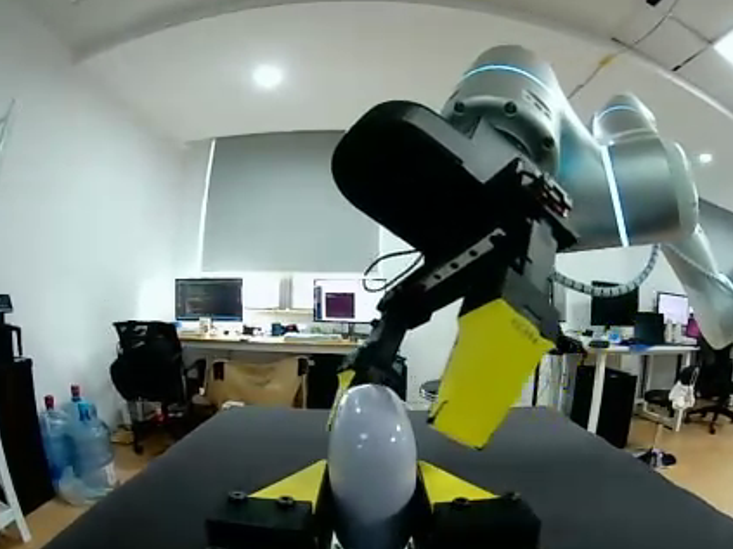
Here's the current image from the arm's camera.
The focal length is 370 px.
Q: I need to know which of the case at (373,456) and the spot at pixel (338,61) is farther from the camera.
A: the spot at pixel (338,61)
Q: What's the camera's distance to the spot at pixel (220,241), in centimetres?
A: around 297.4 centimetres
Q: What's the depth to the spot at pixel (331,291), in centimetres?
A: around 281.1 centimetres
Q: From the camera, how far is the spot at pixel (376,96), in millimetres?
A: around 2470 millimetres
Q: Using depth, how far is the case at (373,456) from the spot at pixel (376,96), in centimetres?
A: around 275.1 centimetres
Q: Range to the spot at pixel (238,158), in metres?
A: around 3.051 metres
